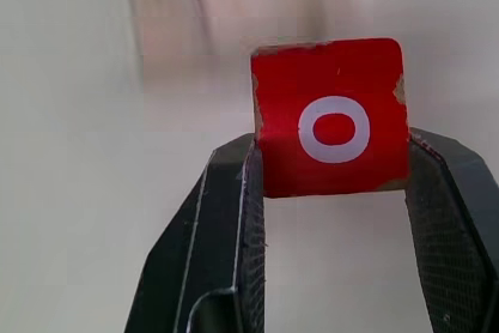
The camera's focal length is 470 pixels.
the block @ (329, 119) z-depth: 9.3 cm
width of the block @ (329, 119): 3.0 cm
